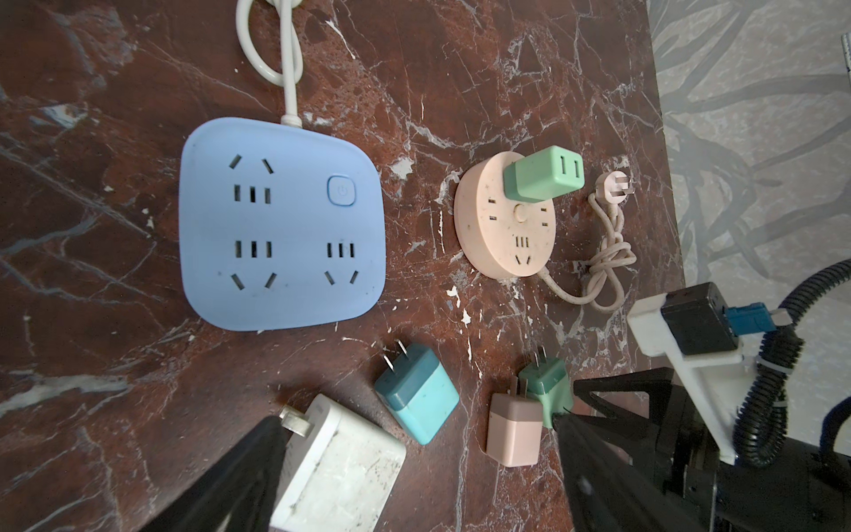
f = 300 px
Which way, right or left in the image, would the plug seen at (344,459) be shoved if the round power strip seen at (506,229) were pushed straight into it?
left
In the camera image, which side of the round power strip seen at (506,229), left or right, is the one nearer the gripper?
left
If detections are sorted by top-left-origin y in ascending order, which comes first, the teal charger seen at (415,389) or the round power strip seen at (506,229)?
the round power strip
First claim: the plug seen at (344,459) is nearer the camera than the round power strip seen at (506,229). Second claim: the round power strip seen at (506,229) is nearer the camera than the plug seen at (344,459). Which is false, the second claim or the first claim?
the second claim
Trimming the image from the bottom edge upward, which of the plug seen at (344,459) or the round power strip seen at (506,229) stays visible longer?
the round power strip
